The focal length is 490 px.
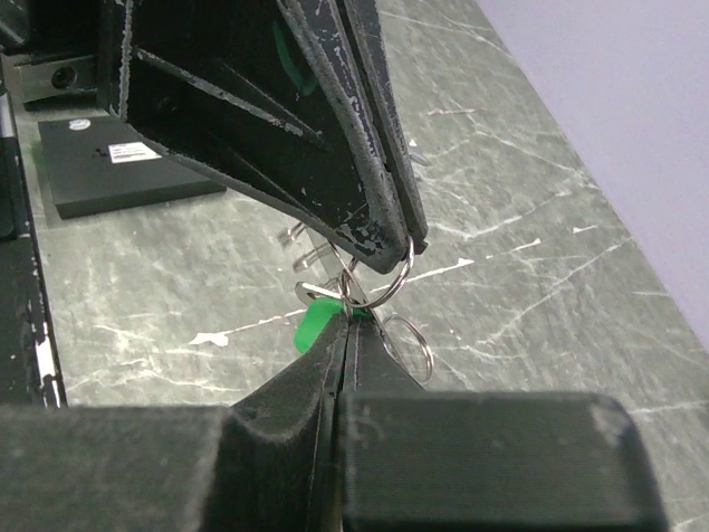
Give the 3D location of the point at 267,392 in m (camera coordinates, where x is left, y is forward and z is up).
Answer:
(0.016, 0.087, -0.023)

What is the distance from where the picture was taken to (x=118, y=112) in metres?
0.122

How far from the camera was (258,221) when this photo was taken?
520mm

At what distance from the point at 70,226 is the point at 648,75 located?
697mm

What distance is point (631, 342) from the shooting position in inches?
23.05

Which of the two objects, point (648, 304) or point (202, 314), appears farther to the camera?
point (648, 304)

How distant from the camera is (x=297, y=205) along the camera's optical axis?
131mm

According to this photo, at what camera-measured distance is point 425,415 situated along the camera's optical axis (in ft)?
0.110

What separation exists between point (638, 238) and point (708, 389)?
0.704ft

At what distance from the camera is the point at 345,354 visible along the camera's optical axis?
0.107 m

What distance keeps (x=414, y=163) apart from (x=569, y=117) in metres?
0.291

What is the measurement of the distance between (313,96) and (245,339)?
1.235 ft

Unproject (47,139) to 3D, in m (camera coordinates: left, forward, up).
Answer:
(0.296, 0.474, 0.122)

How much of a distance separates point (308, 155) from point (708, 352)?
697 millimetres

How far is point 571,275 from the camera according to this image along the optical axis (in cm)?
60.8

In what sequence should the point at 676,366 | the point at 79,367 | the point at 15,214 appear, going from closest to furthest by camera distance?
the point at 79,367 → the point at 15,214 → the point at 676,366

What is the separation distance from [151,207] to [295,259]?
0.154 meters

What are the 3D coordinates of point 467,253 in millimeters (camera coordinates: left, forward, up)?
(-135, 577, 15)

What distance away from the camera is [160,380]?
1.391 feet

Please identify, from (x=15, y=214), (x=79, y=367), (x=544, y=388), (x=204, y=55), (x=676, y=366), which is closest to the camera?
(x=204, y=55)

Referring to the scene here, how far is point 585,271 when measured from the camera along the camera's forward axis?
2.026 ft

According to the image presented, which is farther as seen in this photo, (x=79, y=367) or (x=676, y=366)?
(x=676, y=366)

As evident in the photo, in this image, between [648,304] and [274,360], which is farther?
[648,304]
